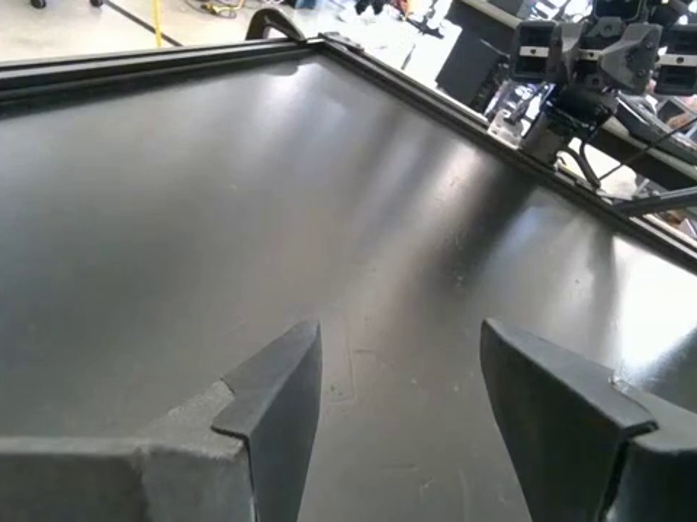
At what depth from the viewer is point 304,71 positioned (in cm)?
59.9

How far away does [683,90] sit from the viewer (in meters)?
0.442

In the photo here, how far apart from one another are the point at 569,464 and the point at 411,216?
35.6cm

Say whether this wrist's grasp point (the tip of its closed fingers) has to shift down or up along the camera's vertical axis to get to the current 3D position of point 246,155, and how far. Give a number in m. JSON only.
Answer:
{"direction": "up", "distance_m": 0.104}

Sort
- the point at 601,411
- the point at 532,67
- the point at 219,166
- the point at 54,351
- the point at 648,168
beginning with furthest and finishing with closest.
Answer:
the point at 648,168 > the point at 532,67 > the point at 219,166 > the point at 54,351 > the point at 601,411

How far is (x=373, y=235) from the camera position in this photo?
0.368m

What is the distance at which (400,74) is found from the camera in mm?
710

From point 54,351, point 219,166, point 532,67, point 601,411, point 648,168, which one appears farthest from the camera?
point 648,168

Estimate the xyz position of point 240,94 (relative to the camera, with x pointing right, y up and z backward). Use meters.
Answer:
(-0.106, 0.163, -0.462)

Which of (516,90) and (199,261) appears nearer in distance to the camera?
(199,261)

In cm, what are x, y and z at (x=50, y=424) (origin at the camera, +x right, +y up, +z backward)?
(-11.0, -6.0, -17.4)

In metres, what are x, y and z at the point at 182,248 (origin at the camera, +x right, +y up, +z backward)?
(-0.095, 0.007, -0.270)

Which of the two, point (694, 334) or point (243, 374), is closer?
point (243, 374)

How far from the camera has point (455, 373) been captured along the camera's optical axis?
287mm

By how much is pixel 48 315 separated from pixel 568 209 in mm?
587

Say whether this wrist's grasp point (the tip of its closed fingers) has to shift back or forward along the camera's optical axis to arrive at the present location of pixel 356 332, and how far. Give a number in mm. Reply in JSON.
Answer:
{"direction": "forward", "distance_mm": 170}

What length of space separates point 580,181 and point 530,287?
1.080ft

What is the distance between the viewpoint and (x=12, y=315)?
7.89 inches

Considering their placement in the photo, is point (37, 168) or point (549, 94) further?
point (549, 94)

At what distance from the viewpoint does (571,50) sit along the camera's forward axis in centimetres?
46.7

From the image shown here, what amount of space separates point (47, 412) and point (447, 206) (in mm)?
372

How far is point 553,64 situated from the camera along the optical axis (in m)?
0.497

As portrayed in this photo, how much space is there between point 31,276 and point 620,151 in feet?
3.006

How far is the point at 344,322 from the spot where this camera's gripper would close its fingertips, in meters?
0.174

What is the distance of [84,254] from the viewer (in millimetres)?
238

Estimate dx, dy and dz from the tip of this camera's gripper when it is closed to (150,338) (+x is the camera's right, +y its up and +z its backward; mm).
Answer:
(-103, -16, -108)
